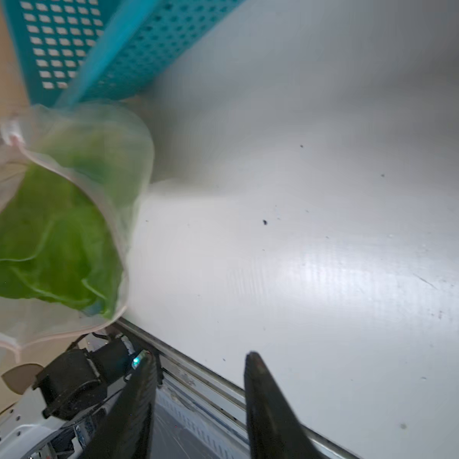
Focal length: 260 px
how far forward must the claw go to be level with the green chinese cabbage seen at 49,246
Use a full sentence.
Moving straight along its axis, the tool tip reaches the level of the green chinese cabbage seen at 49,246 after 7.0 cm.

If I want the fingers aimed exactly at the green chinese cabbage seen at 49,246, how do I shift them without going forward? Use a full sentence.
The planar move that aligns the end effector with the green chinese cabbage seen at 49,246 is 8.9 cm left and 0.8 cm up.

